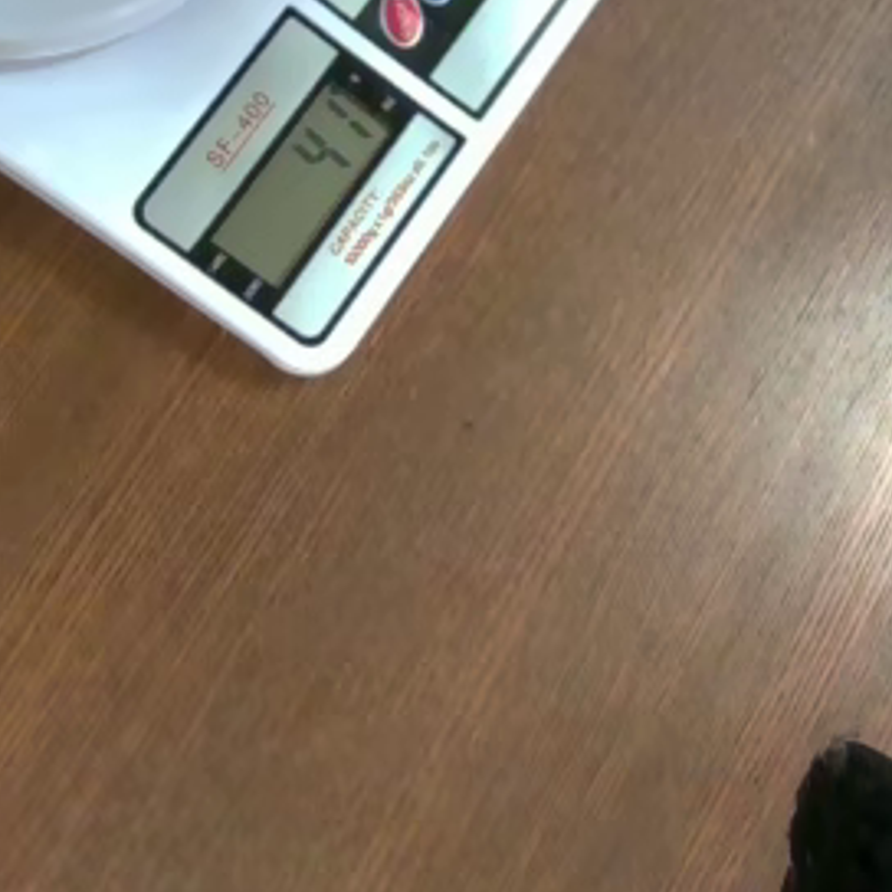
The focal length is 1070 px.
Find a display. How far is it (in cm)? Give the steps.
Location: (326, 155)
Edge pixels: (244, 263), (363, 106)
Apparent size = sqrt((363 - 244)^2 + (263 - 106)^2) = 197 px
Actual size ≈ 5.0 cm
Depth = focal length * actual size / apparent size = 1070 * 5.0 / 197 = 27.2 cm
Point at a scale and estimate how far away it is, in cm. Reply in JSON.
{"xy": [237, 47], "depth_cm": 26.3}
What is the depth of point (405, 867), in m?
0.257
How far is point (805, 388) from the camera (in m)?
0.283
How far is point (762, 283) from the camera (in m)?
0.286
